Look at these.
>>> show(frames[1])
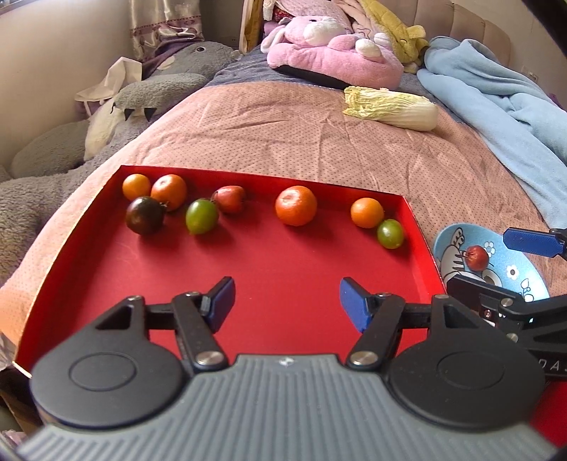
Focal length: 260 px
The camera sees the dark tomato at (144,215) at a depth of 21.4 cm.
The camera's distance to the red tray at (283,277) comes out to 22.7 cm.
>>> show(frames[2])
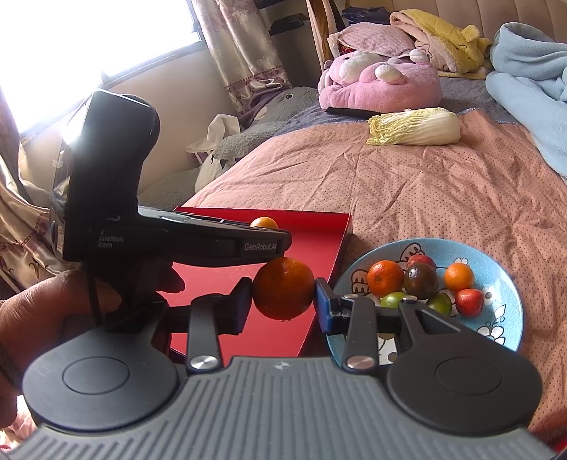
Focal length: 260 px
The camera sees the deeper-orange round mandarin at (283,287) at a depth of 12.0 cm.
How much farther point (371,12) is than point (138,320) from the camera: 112.1 cm.
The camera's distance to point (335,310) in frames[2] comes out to 9.7 cm.
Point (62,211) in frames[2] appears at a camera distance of 8.0 cm.
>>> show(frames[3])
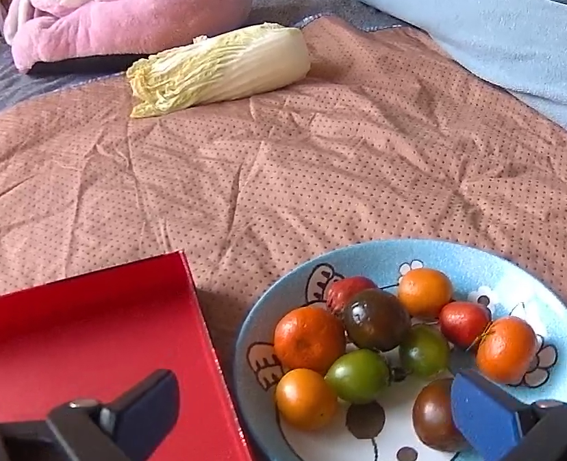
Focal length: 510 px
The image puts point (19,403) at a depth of 27.7 cm.
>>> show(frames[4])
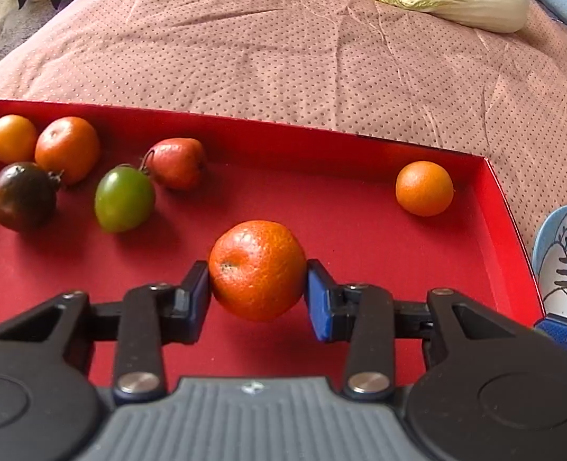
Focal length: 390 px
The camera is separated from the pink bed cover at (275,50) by 31.7 cm.
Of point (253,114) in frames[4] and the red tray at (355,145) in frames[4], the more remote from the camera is point (253,114) in frames[4].
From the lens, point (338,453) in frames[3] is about 24.9 cm away.
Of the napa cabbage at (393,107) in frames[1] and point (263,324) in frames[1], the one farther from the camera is the napa cabbage at (393,107) in frames[1].
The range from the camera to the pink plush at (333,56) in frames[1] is 54.8 cm.
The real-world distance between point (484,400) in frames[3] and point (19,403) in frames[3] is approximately 28.0 cm.
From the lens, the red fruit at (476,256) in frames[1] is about 25.3 cm away.
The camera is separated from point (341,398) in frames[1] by 4.4 cm.
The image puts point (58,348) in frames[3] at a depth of 31.1 cm.
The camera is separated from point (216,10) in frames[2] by 124.7 cm.
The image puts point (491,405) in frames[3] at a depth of 11.0 cm.
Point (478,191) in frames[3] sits 41.7 cm from the camera.
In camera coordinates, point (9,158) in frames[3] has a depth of 50.8 cm.
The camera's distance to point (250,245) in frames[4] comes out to 13.9 cm.
